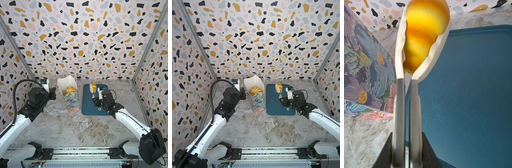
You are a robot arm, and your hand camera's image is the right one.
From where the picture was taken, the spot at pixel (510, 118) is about 24.2 cm away.
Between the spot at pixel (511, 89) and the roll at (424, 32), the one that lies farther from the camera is the spot at pixel (511, 89).
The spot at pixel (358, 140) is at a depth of 29.0 cm.
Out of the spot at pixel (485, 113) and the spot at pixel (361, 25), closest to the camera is the spot at pixel (361, 25).
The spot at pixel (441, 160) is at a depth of 23.1 cm.
